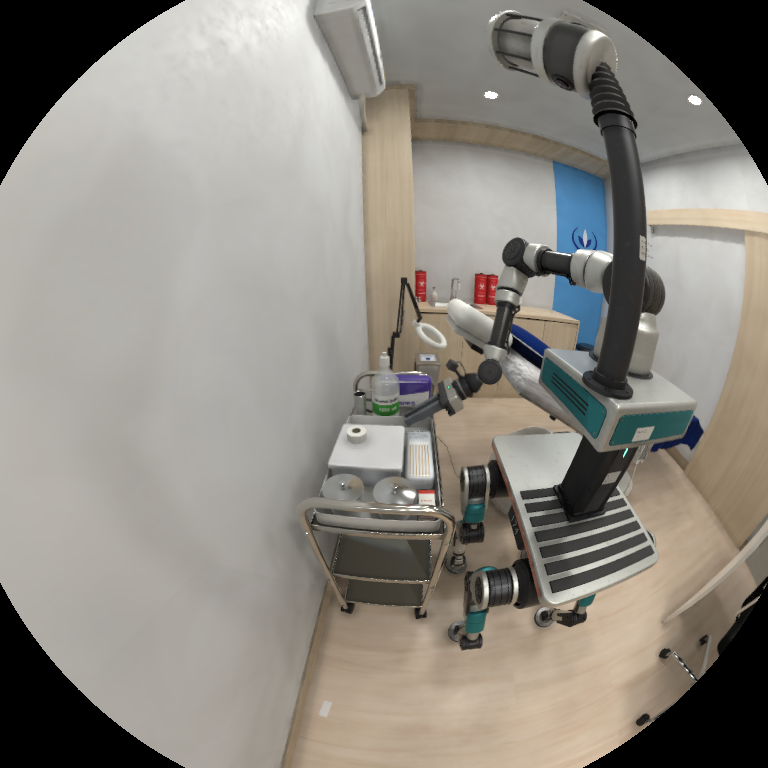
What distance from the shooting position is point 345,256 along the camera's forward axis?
3.752 ft

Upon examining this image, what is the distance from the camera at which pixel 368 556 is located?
26.94 inches

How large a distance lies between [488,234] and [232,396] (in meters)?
2.80

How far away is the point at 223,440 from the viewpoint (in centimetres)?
37.7

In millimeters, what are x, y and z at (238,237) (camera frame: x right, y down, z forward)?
(-266, -268, 372)

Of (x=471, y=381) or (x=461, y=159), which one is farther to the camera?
(x=461, y=159)

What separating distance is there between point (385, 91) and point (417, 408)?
2221 millimetres

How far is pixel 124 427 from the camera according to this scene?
0.18m

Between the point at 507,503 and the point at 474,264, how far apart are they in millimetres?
2285

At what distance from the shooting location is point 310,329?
777 millimetres

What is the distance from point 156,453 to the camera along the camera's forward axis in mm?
231

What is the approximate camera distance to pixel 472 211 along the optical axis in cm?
218.0

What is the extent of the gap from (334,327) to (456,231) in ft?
6.80

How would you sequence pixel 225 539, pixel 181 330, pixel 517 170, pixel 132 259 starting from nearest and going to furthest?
pixel 132 259, pixel 181 330, pixel 225 539, pixel 517 170

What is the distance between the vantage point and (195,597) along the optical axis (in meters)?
0.23

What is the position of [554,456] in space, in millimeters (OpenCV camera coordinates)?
(511, 217, 644)

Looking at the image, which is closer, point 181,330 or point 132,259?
point 132,259

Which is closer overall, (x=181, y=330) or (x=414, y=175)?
(x=181, y=330)

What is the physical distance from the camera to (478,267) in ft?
7.99

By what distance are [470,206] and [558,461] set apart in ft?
8.53

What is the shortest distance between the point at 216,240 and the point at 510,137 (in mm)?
2920

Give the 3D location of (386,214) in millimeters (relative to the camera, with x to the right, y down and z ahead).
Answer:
(17, -1139, 1496)

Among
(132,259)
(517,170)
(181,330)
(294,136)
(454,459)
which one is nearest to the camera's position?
(132,259)
